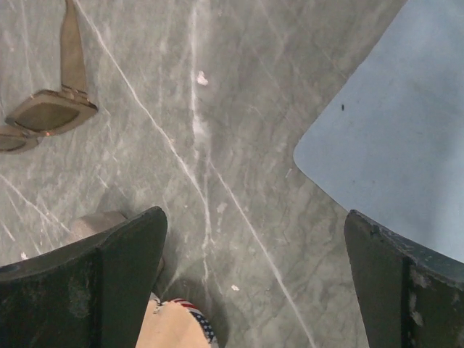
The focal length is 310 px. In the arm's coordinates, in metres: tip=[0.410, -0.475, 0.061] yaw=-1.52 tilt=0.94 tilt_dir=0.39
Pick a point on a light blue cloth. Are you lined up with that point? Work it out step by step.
Light blue cloth: pixel (441, 155)
Spot straight below the gripper: (286, 203)
Gap right in the image: about 0.082 m
Gap up in the image: about 0.028 m
Image right, in the arm's axes = (cos(yaw), sin(yaw)) = (cos(-1.52), sin(-1.52)) = (0.051, -0.999)
Image up, in the arm's axes = (-sin(yaw), cos(yaw)) = (0.999, 0.051)
Move = gap right * image right + gap up * image up = 0.082 * (0.051, -0.999) + 0.028 * (0.999, 0.051) = (0.032, -0.080) m
Goal = tip + move = (0.410, -0.475) + (0.032, -0.080) = (0.442, -0.555) m
Distance to move = sqrt(0.032^2 + (-0.080)^2) = 0.086 m
Lined up (within 0.02 m)? 0.086 >= 0.02, so no
